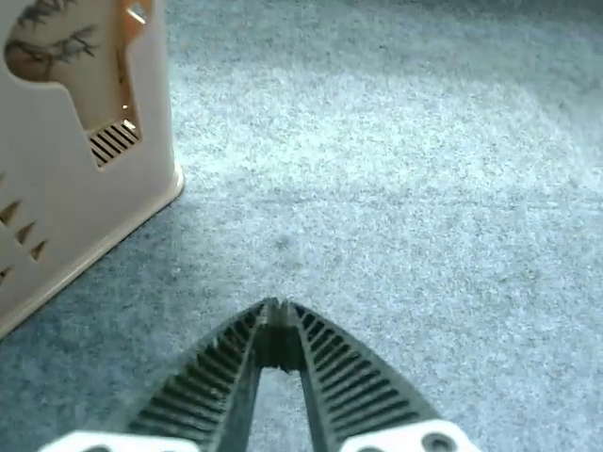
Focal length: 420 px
- What is the distance between the camera and pixel column 95, row 330?
(A) 113 mm
(B) 193 mm
(C) 329 mm
- B
- Please compute the straight-line distance between pixel column 95, row 330 and pixel column 290, row 225.
(A) 67 mm
(B) 180 mm
(C) 110 mm
- C
- What depth does the camera see pixel column 473, row 135 at?
(A) 157 mm
(B) 78 mm
(C) 631 mm
(D) 314 mm
- D
- Calculate the distance from pixel column 440, row 183 to pixel column 249, row 184.
(A) 235 mm
(B) 128 mm
(C) 430 mm
- B
